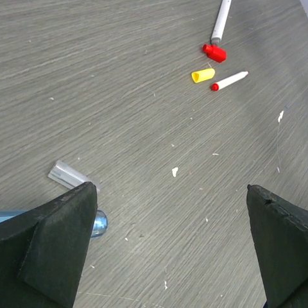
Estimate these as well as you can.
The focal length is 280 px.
How far in front of the end effector tip, along its axis, is the yellow cap at (202, 75) (inches)? No need to be exact.
8 inches
Where does the grey tube at (69, 175) sit laterally compared with the fingertips (inches)? No need to be exact.
3 inches left
Should the hand be moved left or right to match up with the yellow cap at (202, 75)?
Right
